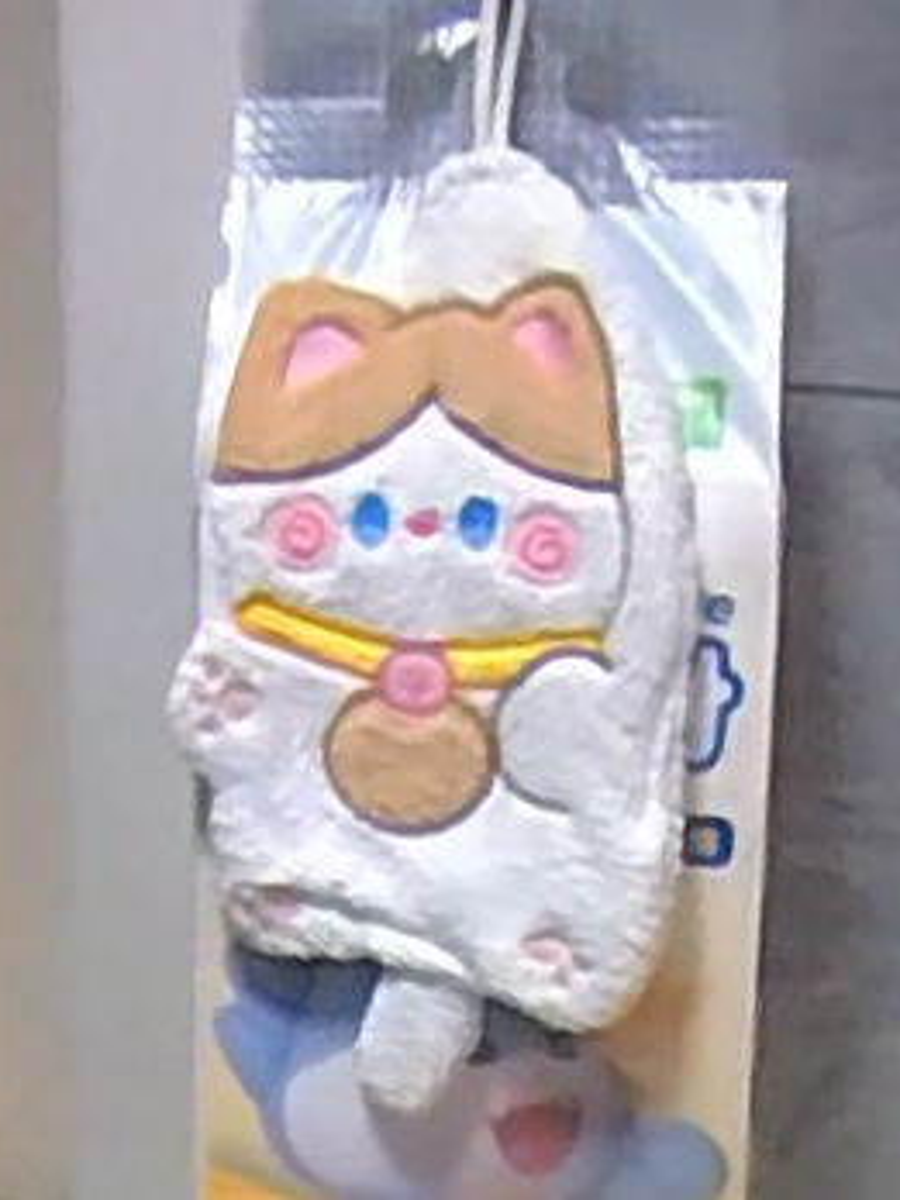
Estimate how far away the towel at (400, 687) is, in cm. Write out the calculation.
Endpoints: (478, 147), (405, 1112)
Actual span: about 25.6 cm
Apparent span = sqrt((478 - 405)^2 + (1112 - 147)^2) = 968 px
Focal length: about 2190 px
Distance = focal length * actual span / apparent span = 2190 * 25.6 / 968 = 57.9 cm
